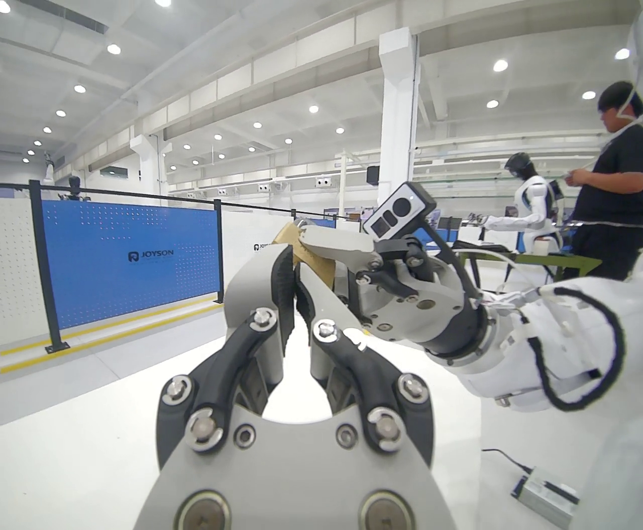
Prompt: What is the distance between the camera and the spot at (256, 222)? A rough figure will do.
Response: 3.14 meters

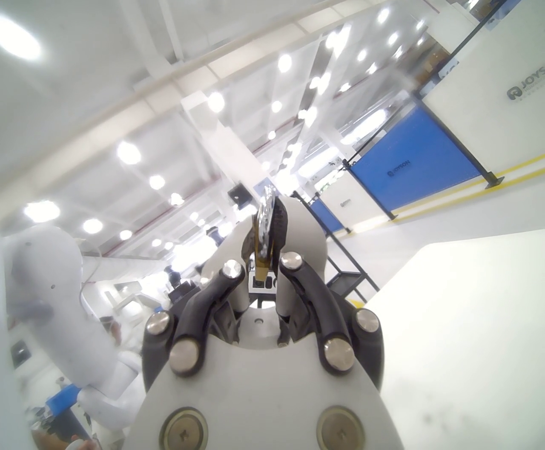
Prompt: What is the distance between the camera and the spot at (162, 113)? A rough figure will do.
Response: 3.37 meters

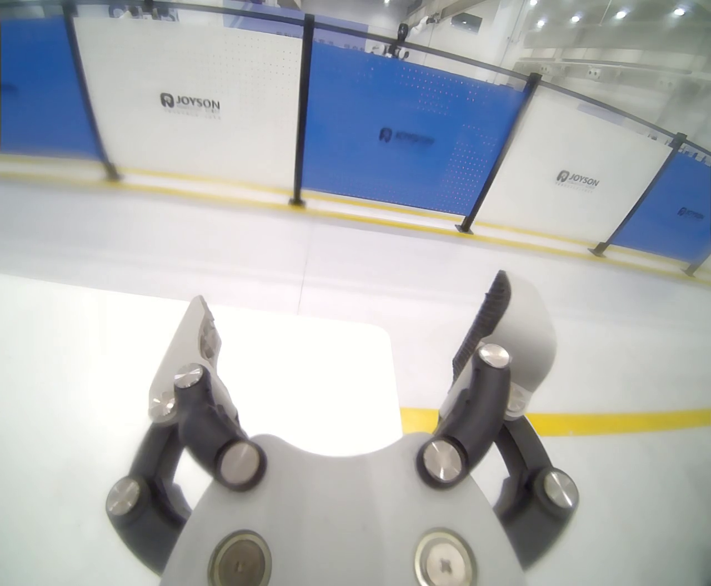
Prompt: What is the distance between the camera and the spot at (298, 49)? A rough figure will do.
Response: 1.54 meters

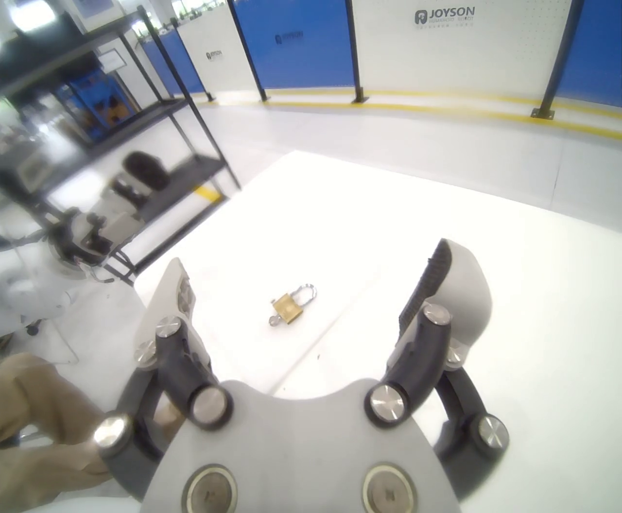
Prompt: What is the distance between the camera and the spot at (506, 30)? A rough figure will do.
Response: 1.29 meters

